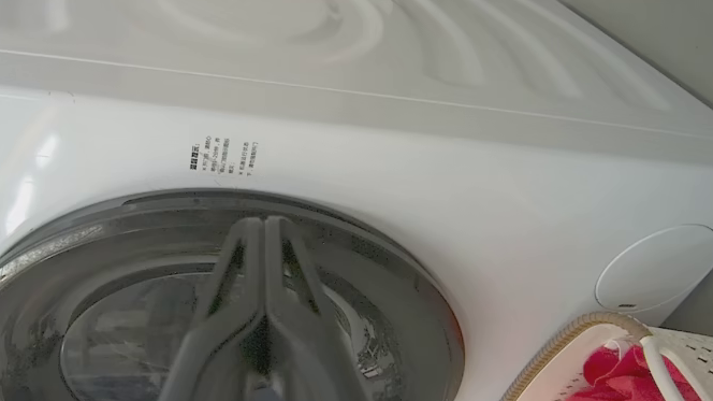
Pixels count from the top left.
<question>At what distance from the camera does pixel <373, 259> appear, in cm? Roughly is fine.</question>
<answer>41</answer>
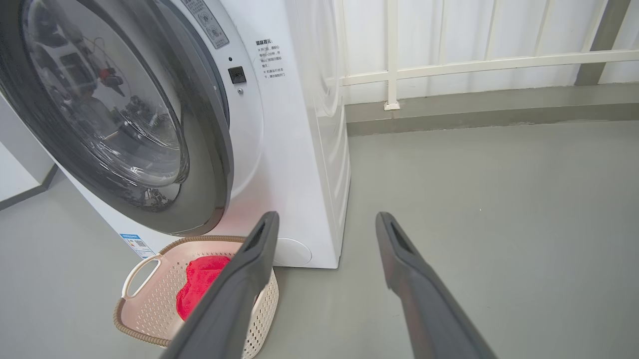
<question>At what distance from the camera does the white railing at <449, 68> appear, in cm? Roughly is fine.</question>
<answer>108</answer>
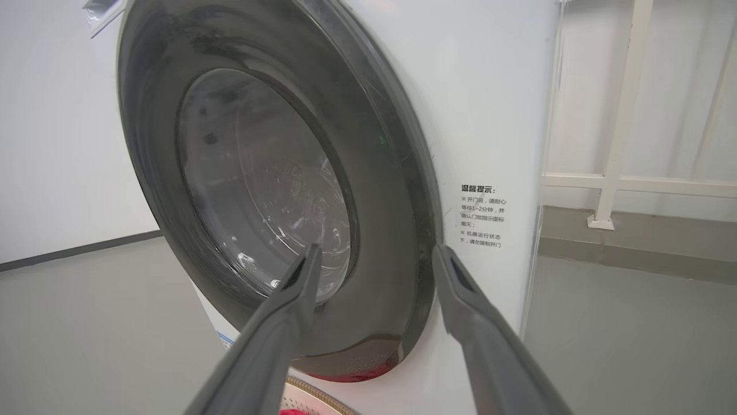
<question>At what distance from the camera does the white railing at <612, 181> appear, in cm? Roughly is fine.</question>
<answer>87</answer>
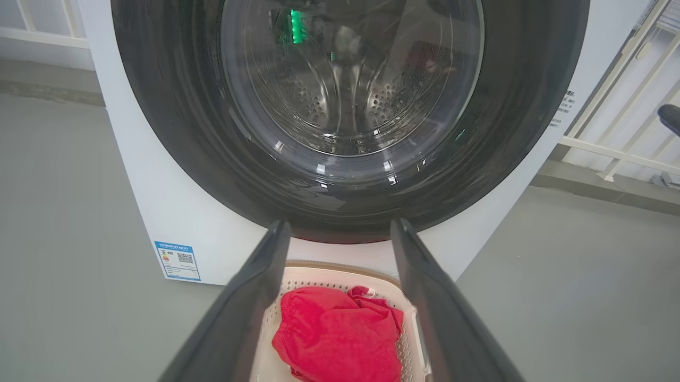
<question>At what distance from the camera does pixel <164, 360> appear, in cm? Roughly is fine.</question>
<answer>38</answer>
